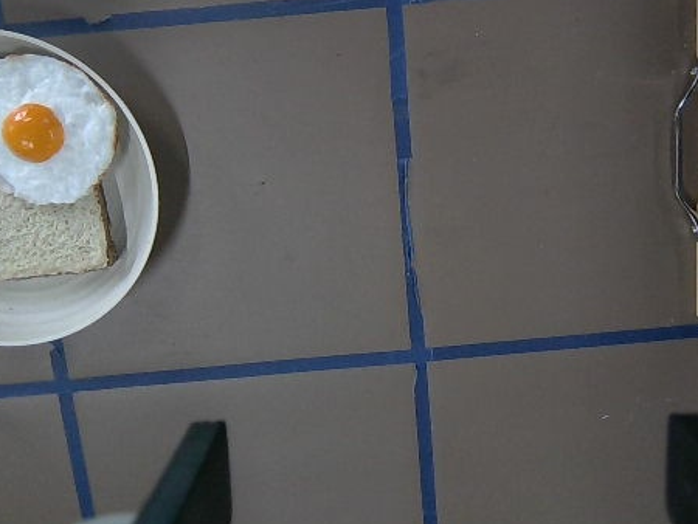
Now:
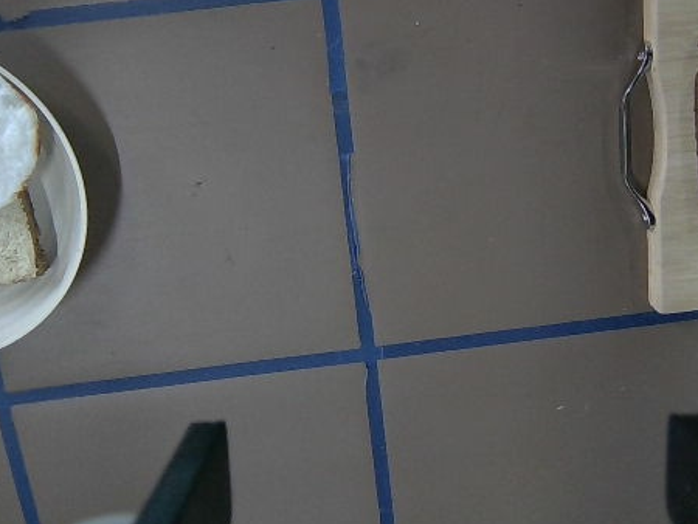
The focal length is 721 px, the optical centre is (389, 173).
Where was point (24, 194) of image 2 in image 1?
[98, 187]
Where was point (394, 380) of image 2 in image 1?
[443, 382]
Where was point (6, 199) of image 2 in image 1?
[83, 191]
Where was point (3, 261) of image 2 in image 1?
[77, 250]
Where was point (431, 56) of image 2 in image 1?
[490, 66]
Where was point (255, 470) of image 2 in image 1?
[303, 466]
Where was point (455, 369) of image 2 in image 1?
[502, 374]
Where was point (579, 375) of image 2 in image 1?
[625, 385]
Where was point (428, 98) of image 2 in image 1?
[485, 107]
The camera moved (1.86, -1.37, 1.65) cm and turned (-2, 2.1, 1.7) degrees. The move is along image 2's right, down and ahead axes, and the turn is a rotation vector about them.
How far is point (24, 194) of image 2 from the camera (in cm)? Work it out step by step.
In image 1: (98, 187)
Lens distortion: small
Without the rotation = (98, 187) rotated by (2, -2.1, -1.7) degrees = (67, 171)
Shift in x = 67 - 24 = 43 px
Pixels from centre = 67 - 389 = -322 px
Depth = (focal length × move right - pixels from centre × move ahead) / shift = (721 × 1.86 - (-322) × 1.65) / 43 = (1341.06 - (-531.3)) / 43 = 1872.36 / 43 = 43.5 cm
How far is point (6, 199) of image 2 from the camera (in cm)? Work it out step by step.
In image 1: (83, 191)
Lens distortion: small
Without the rotation = (83, 191) rotated by (2, -2.1, -1.7) degrees = (52, 176)
Shift in x = 52 - 6 = 46 px
Pixels from centre = 52 - 389 = -337 px
Depth = (focal length × move right - pixels from centre × move ahead) / shift = (721 × 1.86 - (-337) × 1.65) / 46 = (1341.06 - (-556.05)) / 46 = 1897.11 / 46 = 41.2 cm
